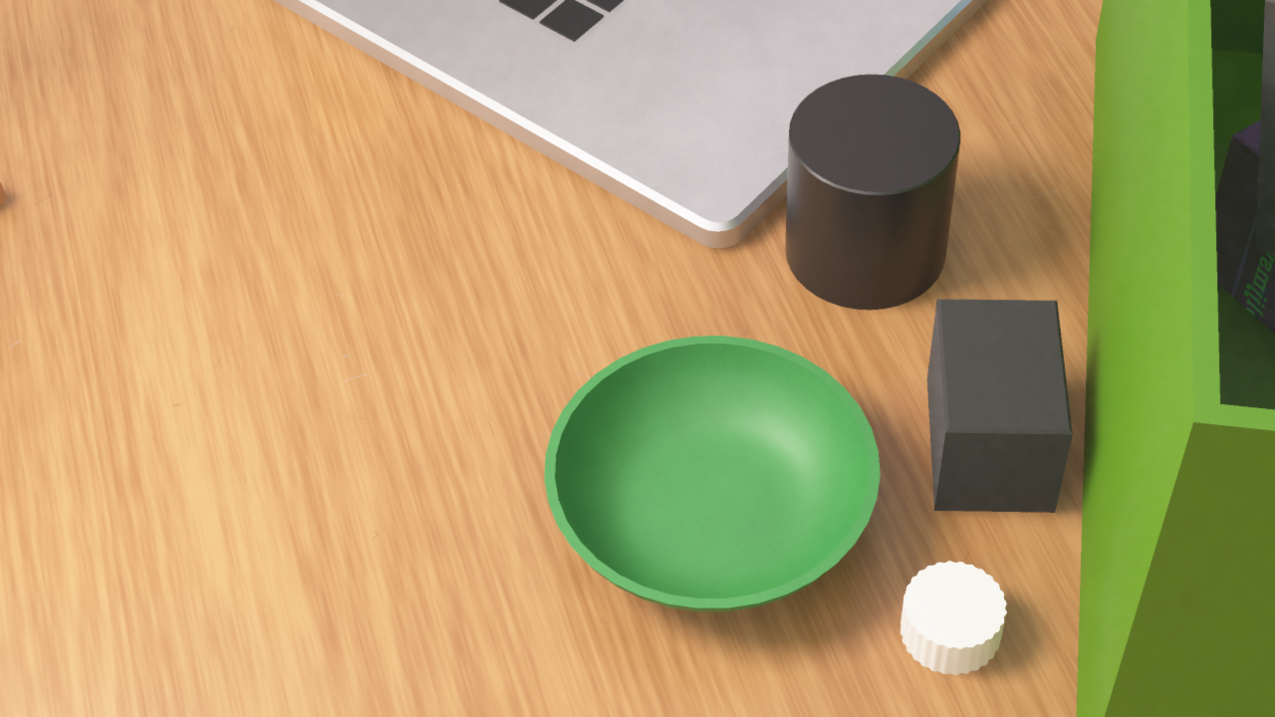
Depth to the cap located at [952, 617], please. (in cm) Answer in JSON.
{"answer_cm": 53}
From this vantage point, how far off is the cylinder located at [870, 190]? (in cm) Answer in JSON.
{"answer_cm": 58}
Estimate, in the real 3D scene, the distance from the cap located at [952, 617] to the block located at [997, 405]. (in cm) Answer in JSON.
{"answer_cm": 6}
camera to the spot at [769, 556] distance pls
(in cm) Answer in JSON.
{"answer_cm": 56}
